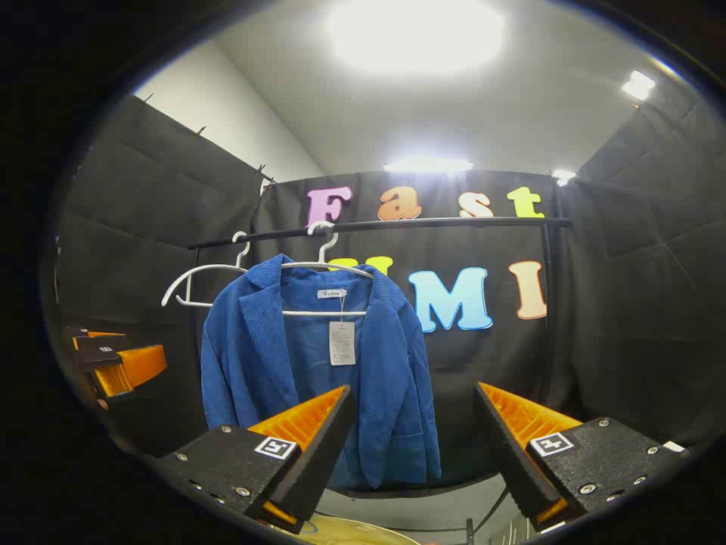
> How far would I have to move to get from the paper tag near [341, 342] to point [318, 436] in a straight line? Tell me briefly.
37.3 centimeters or so.
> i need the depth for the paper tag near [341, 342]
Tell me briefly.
About 45.4 centimeters from the camera.
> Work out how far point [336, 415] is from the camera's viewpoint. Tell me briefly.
11.3 centimeters from the camera.
